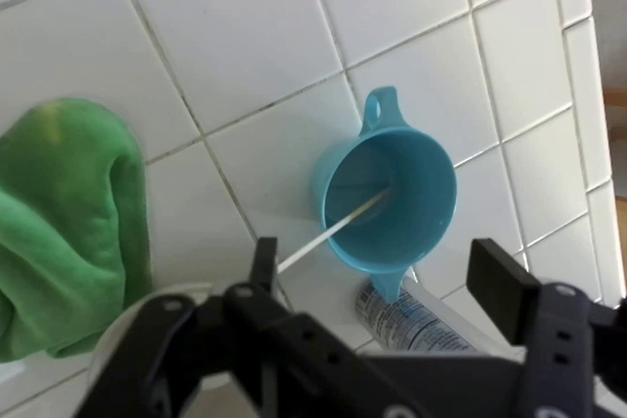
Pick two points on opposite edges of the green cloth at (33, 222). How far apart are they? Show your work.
Physical size ≈ 14.7 cm
Opposite edges: (27, 112), (42, 350)
Size in pixels = sqrt((42 - 27)^2 + (350 - 112)^2) = 238 px
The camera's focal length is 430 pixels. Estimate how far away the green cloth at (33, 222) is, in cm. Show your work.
Depth = focal length * physical size / size in pixels = 430 * 14.7 / 238 = 26.6 cm
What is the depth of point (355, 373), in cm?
8.0
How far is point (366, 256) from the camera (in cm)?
29.9
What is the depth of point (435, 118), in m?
0.34
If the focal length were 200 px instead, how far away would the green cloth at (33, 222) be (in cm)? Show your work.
Depth = focal length * physical size / size in pixels = 200 * 14.7 / 238 = 12.4 cm
